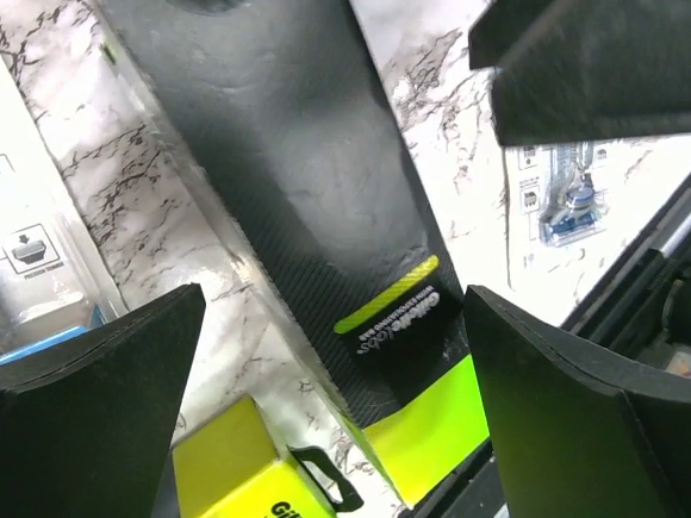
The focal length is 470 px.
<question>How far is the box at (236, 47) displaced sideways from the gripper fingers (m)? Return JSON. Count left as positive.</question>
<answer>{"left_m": 0.018}</answer>
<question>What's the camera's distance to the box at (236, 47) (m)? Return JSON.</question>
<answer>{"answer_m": 0.099}</answer>
